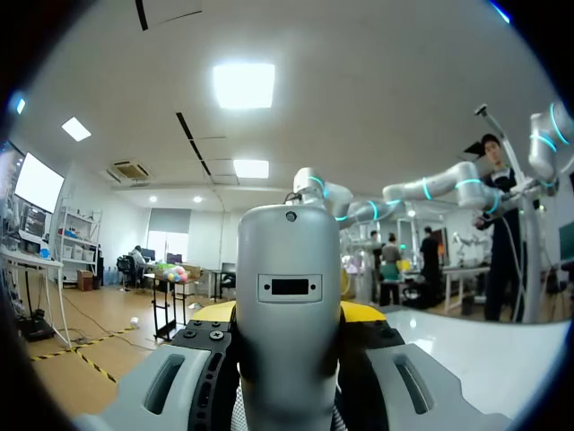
Camera distance of the spot at pixel x=152, y=144?
The depth is 7.2 feet.
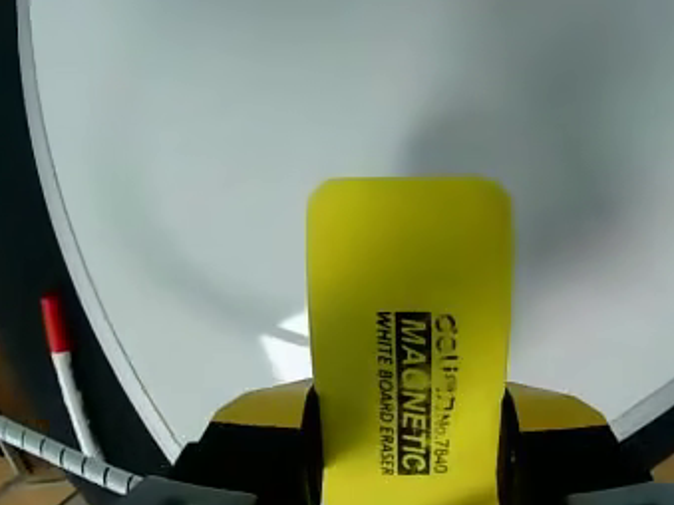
Camera distance of the yellow eraser @ x=410, y=297?
The depth is 0.3 feet.
